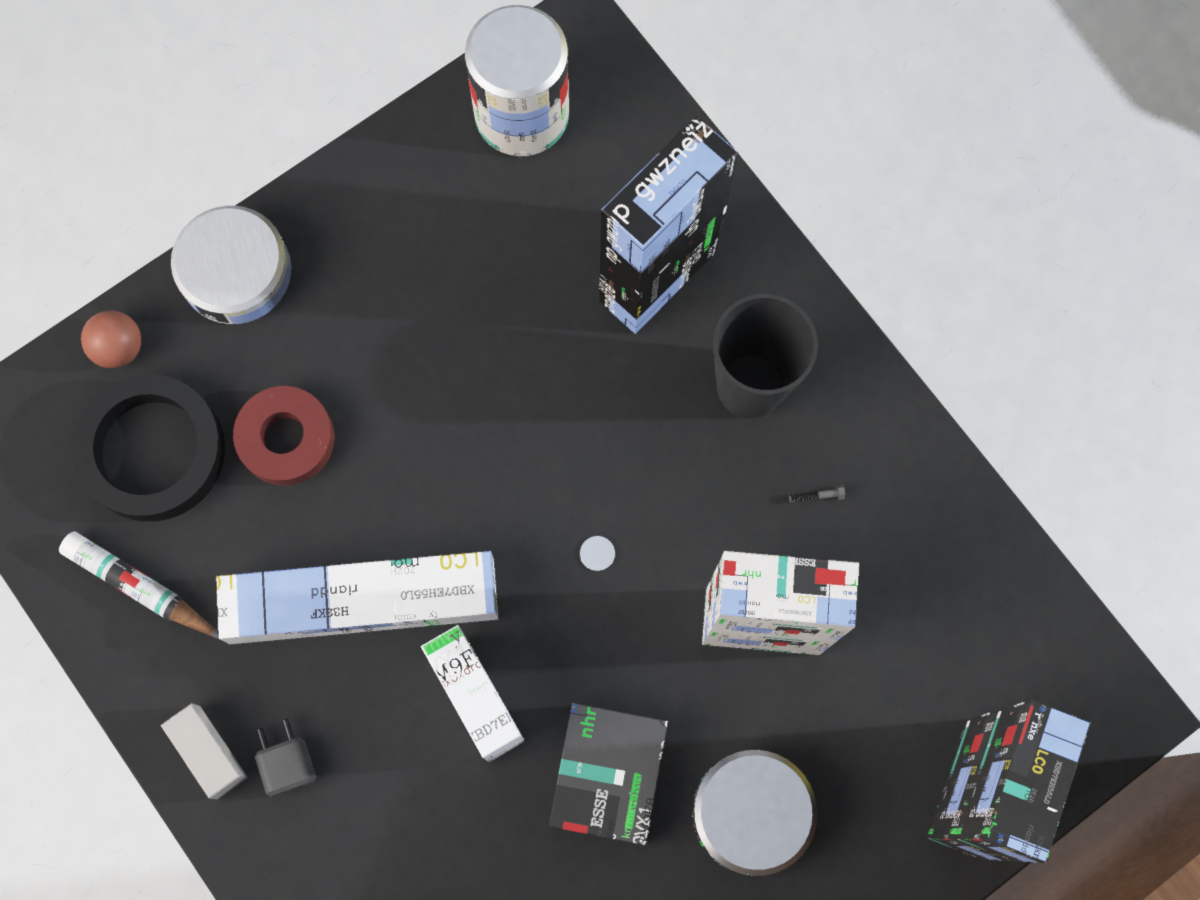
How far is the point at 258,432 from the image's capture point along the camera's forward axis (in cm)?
120.1

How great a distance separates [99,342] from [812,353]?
0.517 meters

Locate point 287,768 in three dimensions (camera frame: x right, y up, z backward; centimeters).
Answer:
(-21.9, -22.4, -114.6)

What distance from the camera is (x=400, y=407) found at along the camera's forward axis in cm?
122.6

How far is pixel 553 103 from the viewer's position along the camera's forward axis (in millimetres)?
1203

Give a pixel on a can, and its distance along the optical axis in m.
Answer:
(754, 812), 1.125 m

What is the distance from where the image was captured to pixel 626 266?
1.119m

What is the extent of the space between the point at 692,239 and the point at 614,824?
16.26 inches

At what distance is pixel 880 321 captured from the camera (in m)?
2.184

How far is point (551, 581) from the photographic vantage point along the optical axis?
119.7 cm

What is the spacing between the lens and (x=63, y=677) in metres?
2.068

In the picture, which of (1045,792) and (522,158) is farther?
(522,158)

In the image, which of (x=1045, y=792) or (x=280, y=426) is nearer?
(x=1045, y=792)

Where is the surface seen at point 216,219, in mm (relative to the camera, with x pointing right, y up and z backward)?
(-287, 173, -1222)

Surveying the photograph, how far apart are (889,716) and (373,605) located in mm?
378

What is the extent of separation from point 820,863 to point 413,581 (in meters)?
0.350

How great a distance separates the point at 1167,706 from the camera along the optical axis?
3.867 feet

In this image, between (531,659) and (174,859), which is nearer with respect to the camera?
(531,659)
